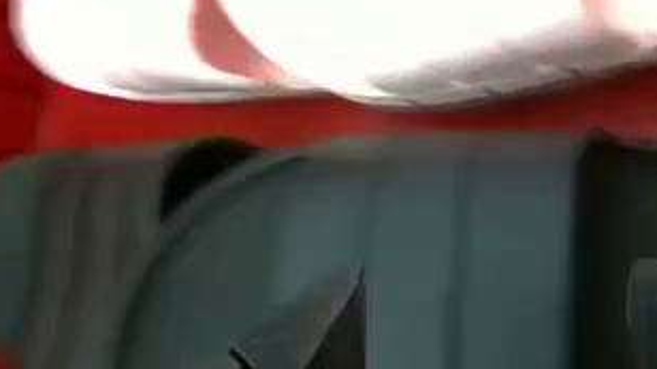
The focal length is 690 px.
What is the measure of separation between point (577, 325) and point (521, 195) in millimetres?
31

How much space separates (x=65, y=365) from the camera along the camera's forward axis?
24.4 cm

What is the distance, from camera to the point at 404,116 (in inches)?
8.78

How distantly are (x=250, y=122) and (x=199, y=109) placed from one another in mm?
26

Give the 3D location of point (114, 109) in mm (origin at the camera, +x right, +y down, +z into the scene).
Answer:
(-88, -32, 306)

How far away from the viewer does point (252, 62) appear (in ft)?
0.746

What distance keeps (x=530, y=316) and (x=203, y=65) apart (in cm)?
13.5

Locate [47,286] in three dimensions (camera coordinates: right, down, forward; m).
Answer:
(-0.095, 0.035, 0.257)

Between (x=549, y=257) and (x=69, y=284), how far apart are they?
0.553 ft

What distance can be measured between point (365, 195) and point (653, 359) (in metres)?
0.097

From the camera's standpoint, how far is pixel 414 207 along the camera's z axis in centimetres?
17.0

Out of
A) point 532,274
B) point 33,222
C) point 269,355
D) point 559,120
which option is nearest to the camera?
point 269,355

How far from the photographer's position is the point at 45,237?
0.261 m

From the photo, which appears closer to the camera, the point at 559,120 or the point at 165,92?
the point at 559,120

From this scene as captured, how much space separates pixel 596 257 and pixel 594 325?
1.5cm

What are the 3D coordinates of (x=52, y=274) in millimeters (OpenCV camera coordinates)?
(-93, 31, 256)

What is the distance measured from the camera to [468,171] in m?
0.164

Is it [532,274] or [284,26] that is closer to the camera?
[532,274]

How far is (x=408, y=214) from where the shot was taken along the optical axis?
0.559 ft

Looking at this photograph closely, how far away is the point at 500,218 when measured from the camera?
0.156 m

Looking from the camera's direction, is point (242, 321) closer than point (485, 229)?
No

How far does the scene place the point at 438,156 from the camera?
170 millimetres

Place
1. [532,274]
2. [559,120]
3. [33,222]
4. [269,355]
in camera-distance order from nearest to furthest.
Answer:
1. [269,355]
2. [532,274]
3. [559,120]
4. [33,222]
